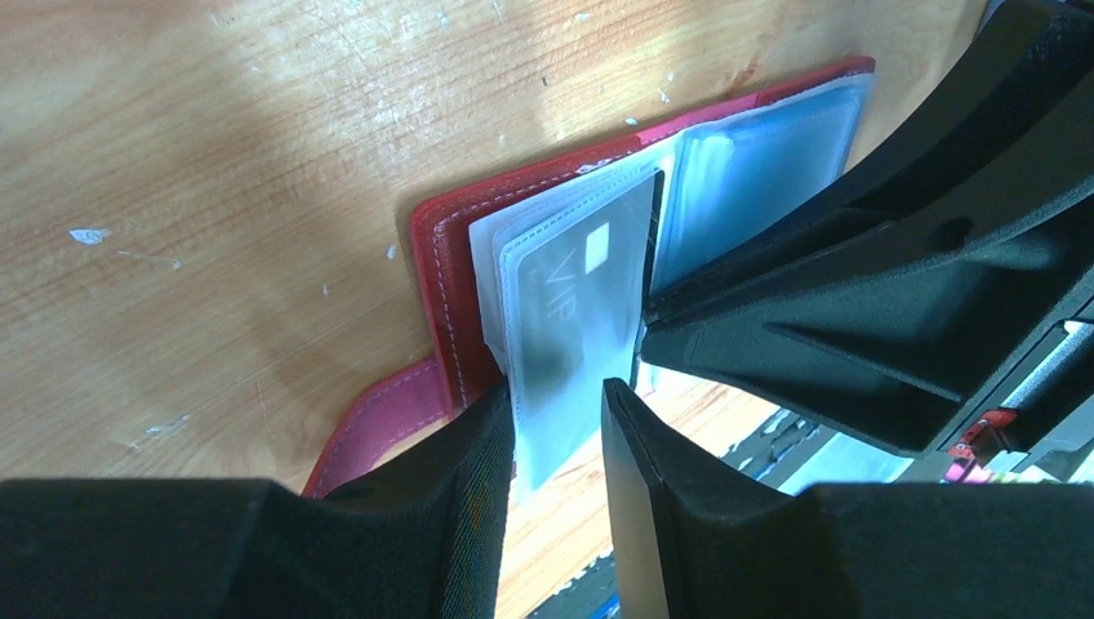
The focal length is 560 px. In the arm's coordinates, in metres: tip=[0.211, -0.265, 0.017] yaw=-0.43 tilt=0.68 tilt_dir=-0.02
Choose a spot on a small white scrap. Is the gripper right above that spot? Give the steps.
Small white scrap: at (89, 235)
Where the gripper would land: (554, 384)
Error right in the image ≈ -0.078 m
Error up in the image ≈ 0.063 m
Image right, in the arm's axes = (cos(yaw), sin(yaw)) = (cos(-0.43), sin(-0.43)) = (0.909, -0.417)
Image up, in the arm's axes = (-sin(yaw), cos(yaw)) = (0.417, 0.909)
Move = error right × image right + error up × image up = -0.078 × (0.909, -0.417) + 0.063 × (0.417, 0.909) = (-0.045, 0.090) m
Goal = tip + move = (0.211, -0.265) + (-0.045, 0.090) = (0.166, -0.175) m
Distance to move = √((-0.045)² + 0.090²) = 0.101 m
Lined up (within 0.02 m)? 0.101 ≥ 0.02, so no
